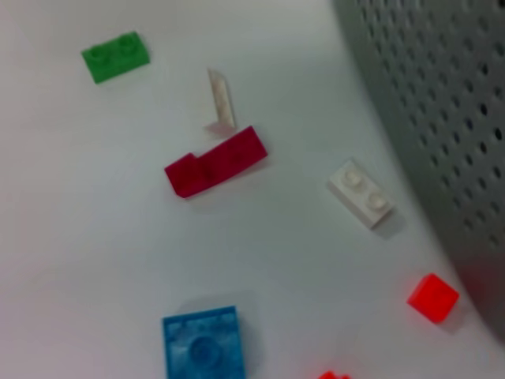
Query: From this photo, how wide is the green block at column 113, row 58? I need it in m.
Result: Around 0.017 m
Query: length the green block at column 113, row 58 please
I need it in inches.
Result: Around 1.2 in
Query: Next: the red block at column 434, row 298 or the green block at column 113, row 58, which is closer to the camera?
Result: The red block
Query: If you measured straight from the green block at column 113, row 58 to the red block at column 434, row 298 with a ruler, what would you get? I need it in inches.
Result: Around 7.8 in
